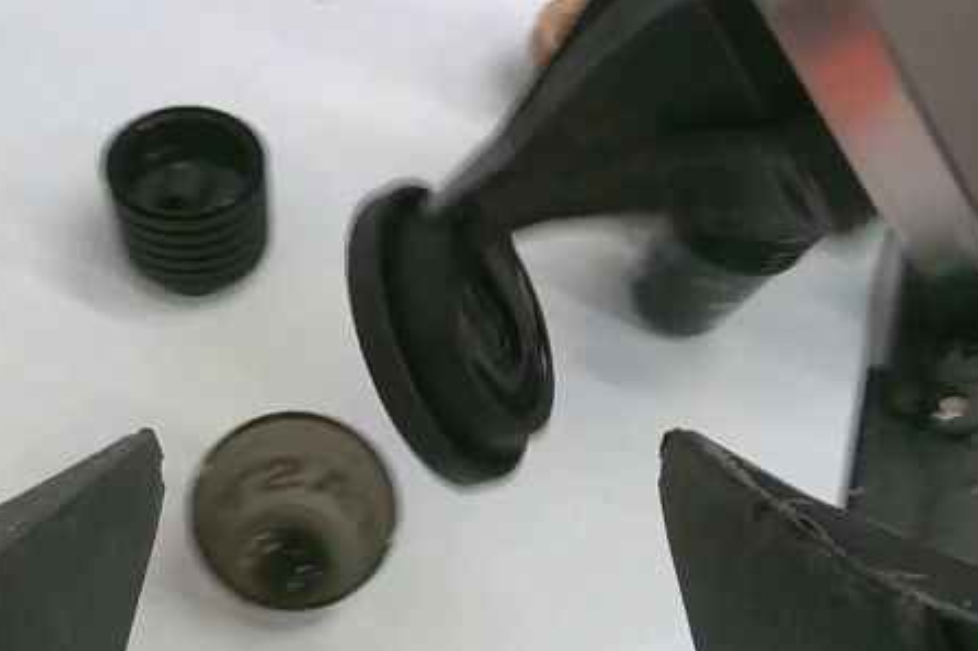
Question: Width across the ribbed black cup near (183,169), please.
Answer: 8.0 cm

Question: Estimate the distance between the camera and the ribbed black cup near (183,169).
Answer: 48.8 cm

